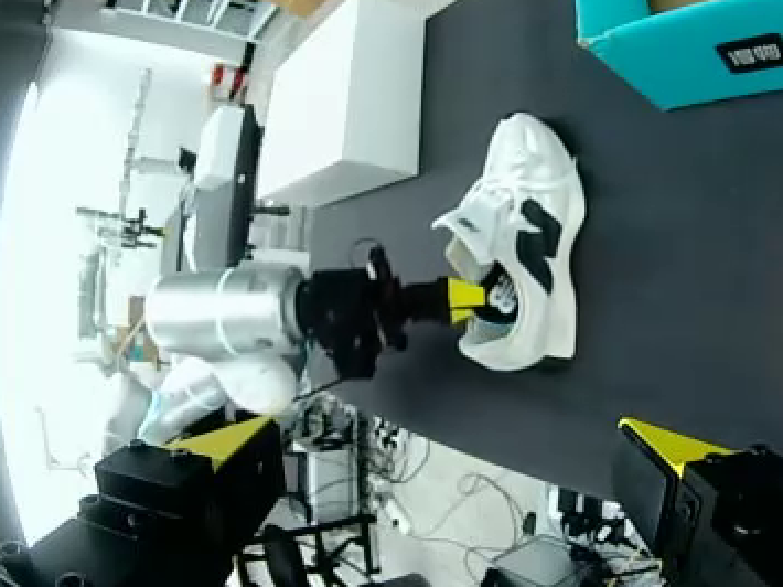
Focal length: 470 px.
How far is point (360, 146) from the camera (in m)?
0.66
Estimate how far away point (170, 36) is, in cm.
397.6
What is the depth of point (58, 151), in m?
3.27
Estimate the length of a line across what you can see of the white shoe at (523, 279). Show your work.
Real span ≈ 25.6 cm
Edge pixels: (492, 134), (540, 359)
Apparent span = √((540 - 492)² + (359 - 134)²) = 230 px
